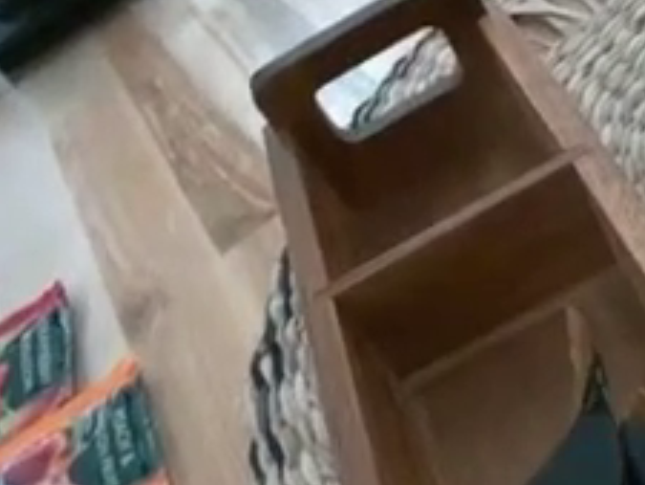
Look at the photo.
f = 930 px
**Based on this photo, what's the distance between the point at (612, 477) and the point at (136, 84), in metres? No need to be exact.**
0.43 metres.

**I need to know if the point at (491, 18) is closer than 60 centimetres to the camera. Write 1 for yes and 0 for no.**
1

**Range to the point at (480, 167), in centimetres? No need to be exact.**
28 centimetres.

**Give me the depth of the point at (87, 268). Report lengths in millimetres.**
393 millimetres.

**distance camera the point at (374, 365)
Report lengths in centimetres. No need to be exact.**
22 centimetres.

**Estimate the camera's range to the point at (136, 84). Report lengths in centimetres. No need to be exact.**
49 centimetres.

